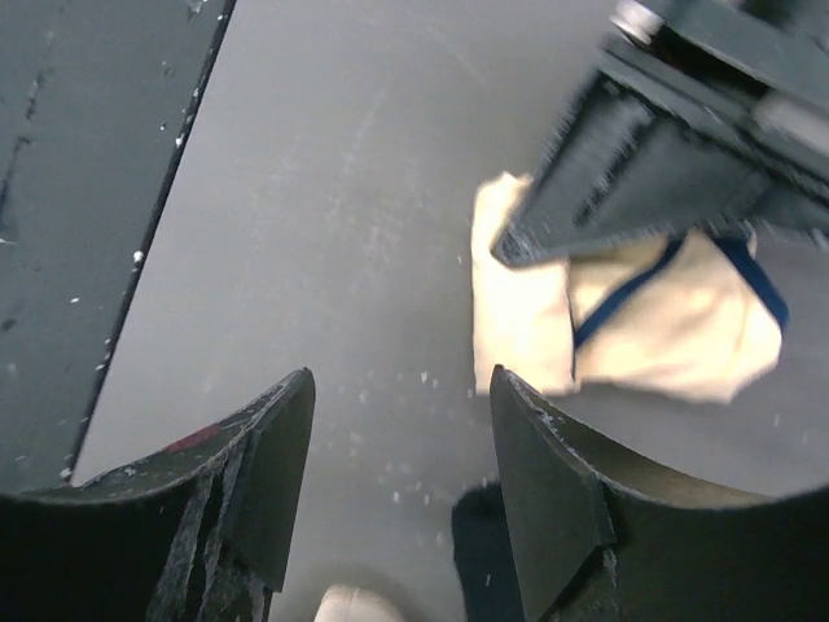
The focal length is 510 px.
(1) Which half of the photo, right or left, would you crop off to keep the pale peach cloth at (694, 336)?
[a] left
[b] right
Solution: [a] left
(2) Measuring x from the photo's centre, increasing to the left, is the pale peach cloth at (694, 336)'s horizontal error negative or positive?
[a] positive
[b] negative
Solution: [b] negative
